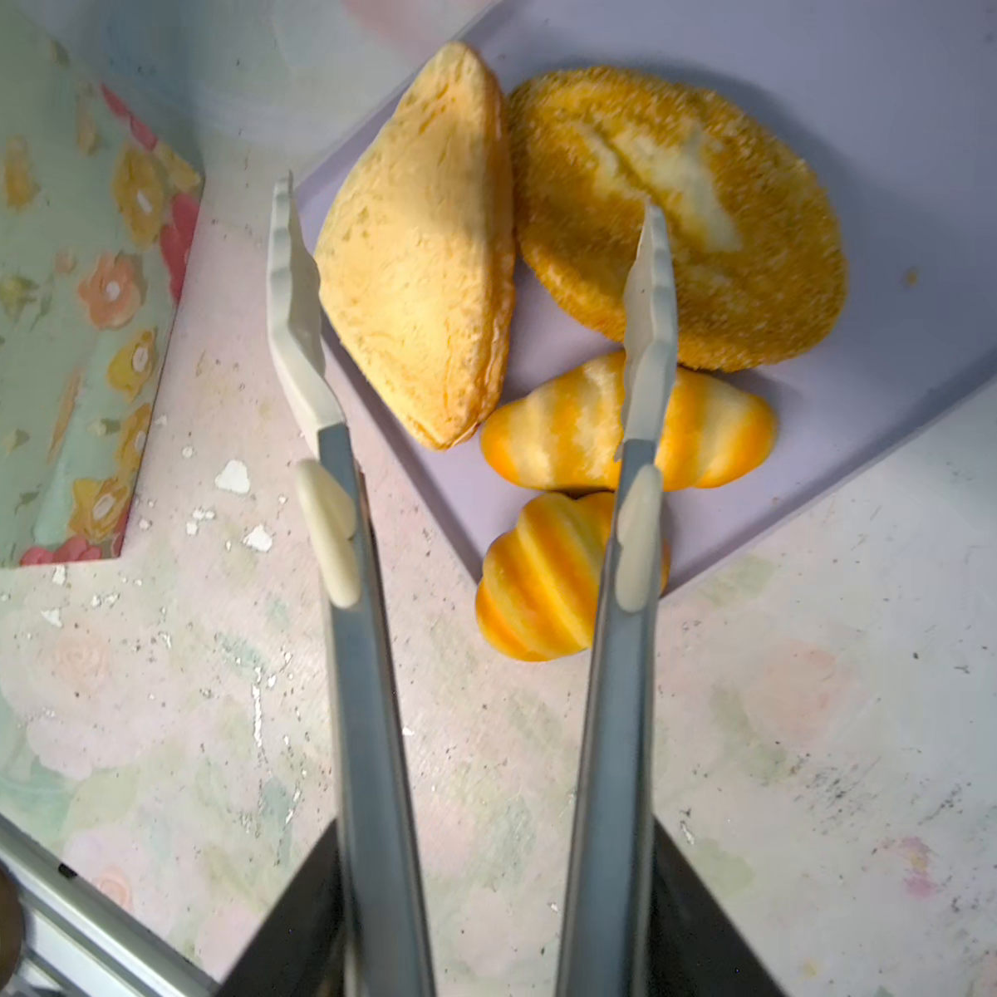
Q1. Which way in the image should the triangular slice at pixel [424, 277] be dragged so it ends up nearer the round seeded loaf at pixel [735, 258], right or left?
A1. right

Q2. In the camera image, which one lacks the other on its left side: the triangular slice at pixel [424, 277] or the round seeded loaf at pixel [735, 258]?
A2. the triangular slice

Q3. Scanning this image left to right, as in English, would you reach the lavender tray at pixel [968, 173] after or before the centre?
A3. after

